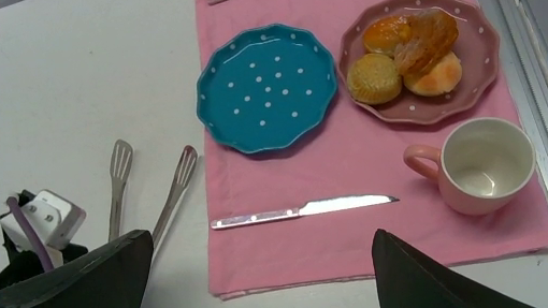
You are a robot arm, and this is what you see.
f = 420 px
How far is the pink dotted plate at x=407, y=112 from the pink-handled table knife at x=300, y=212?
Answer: roughly 18.2 centimeters
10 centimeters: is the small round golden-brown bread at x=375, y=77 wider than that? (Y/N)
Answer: N
